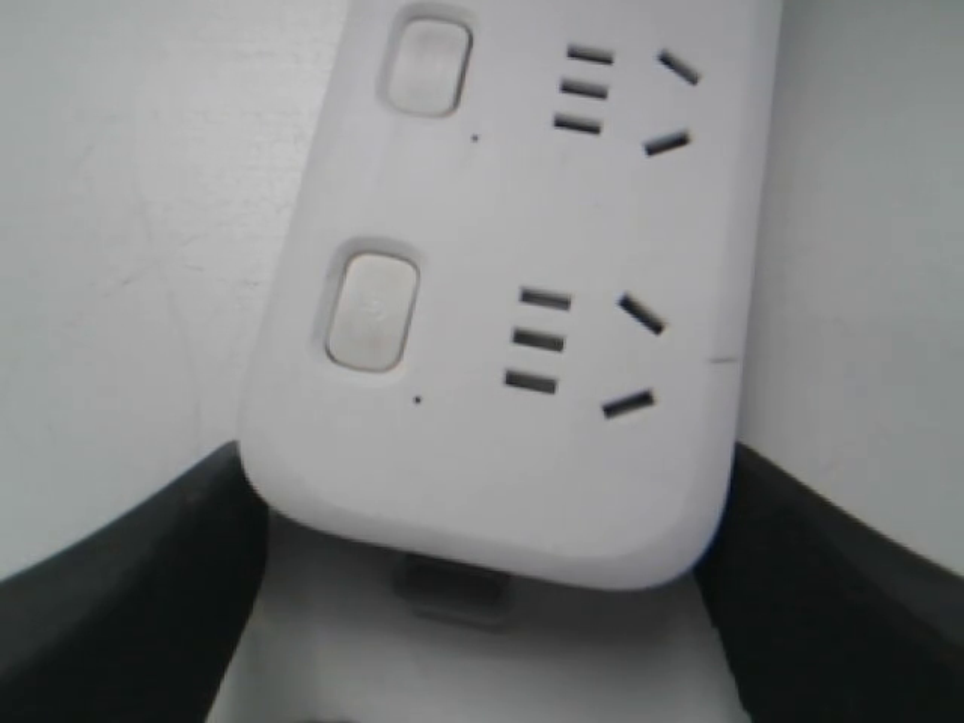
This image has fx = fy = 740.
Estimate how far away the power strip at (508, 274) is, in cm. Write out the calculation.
Actual span ~ 6.2 cm
Edge pixels: (284, 250), (747, 300)
Span in pixels = sqrt((747 - 284)**2 + (300 - 250)**2) = 466 px
Depth = focal length * actual span / span in pixels = 740 * 6.2 / 466 = 9.8 cm
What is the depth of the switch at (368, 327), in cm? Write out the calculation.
Actual span ~ 1.5 cm
Edge pixels: (359, 367), (386, 256)
Span in pixels = sqrt((386 - 359)**2 + (367 - 256)**2) = 114 px
Depth = focal length * actual span / span in pixels = 740 * 1.5 / 114 = 9.7 cm
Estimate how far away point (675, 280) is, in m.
0.10
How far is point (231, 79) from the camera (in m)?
0.16
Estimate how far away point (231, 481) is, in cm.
10.8
